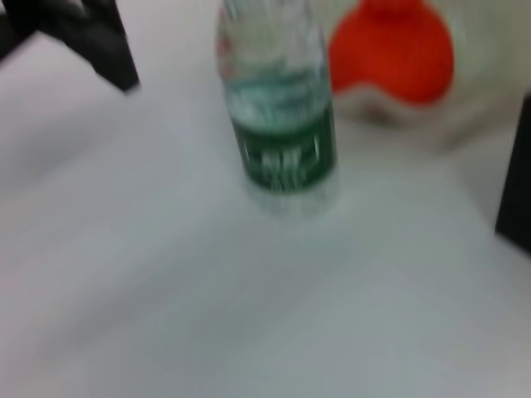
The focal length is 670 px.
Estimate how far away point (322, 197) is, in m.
0.426
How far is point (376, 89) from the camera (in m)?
0.413
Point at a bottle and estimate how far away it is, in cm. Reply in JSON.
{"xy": [273, 64], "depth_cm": 33.9}
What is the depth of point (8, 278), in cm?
42.5
